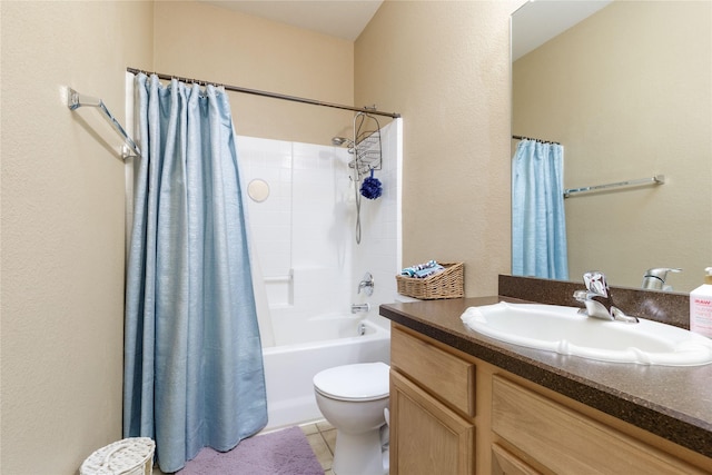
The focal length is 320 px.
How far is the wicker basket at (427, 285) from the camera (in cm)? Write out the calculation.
Edges: (396, 284), (464, 279)
Real size ≈ 30.7 cm
Size in the image = √((464 - 396)² + (284 - 279)²) = 68 px
Distance = focal length × real size / size in the image = 320 × 30.7 / 68 = 144.5 cm
